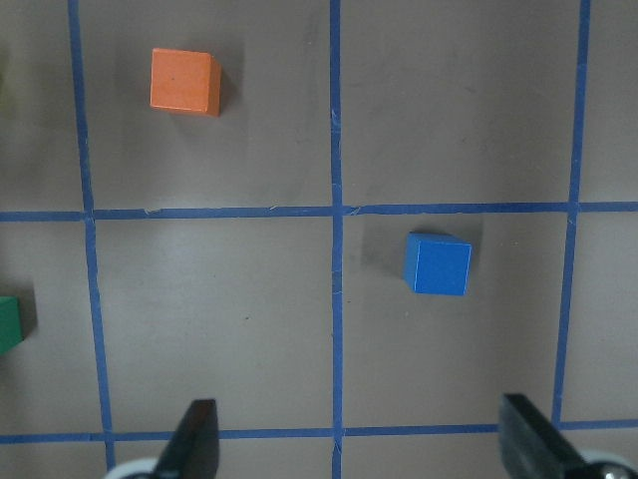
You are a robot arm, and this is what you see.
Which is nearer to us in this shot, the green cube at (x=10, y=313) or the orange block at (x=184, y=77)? The orange block
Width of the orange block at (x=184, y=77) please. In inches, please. 2.3 in
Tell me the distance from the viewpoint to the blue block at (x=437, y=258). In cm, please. 42.3 cm
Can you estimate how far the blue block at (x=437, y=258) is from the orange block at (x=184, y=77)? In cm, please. 27.2 cm
